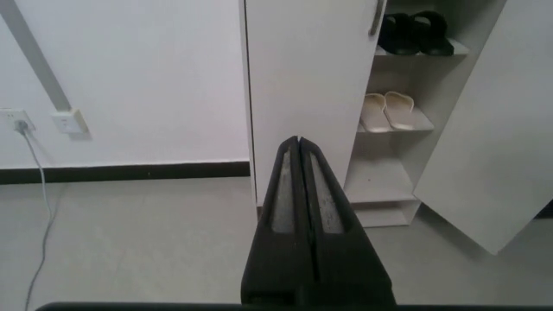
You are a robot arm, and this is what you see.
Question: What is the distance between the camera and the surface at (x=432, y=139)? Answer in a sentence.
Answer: The camera is 737 mm from the surface at (x=432, y=139).

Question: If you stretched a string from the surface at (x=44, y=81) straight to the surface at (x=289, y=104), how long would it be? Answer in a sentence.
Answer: It's about 697 mm.

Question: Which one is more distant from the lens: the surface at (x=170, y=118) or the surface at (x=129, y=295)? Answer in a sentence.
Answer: The more distant is the surface at (x=170, y=118).

